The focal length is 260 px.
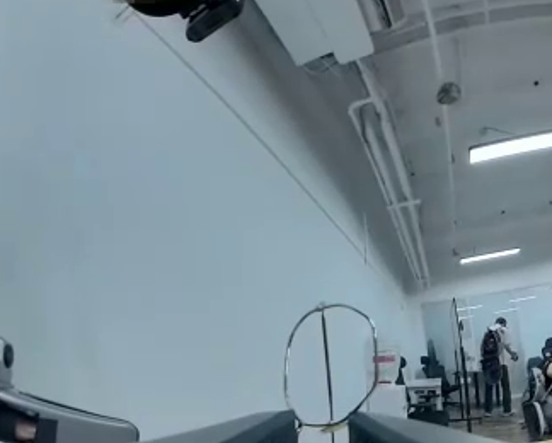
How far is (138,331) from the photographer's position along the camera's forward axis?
58.7cm

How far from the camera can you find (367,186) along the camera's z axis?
338.9 centimetres

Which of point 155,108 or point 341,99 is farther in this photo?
point 341,99

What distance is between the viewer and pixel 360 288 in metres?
2.205

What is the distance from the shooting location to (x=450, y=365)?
331.8 centimetres

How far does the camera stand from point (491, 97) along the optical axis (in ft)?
7.293

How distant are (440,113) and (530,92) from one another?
1.115m

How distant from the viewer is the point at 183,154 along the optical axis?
3.030 ft

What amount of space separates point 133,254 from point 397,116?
3.005 metres

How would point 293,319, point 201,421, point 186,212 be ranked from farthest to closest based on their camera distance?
point 293,319, point 186,212, point 201,421

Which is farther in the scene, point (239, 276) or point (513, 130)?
point (513, 130)

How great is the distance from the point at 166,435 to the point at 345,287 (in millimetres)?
1618

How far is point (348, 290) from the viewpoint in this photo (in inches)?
75.91

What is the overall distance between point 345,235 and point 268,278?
128.3 cm

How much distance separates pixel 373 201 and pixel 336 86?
1.700 meters

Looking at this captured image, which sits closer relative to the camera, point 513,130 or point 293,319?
point 293,319

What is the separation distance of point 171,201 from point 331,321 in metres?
1.216

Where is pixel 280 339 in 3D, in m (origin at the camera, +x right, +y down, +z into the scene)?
(0.008, 0.515, 1.044)

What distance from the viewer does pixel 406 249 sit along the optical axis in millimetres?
3599

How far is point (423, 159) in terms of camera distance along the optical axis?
3.130 m

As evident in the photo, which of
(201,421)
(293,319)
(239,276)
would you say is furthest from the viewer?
(293,319)

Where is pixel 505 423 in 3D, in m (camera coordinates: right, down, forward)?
(3.107, 2.645, 1.914)

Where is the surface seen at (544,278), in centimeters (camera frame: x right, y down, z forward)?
(471.9, 75.3, 298.5)
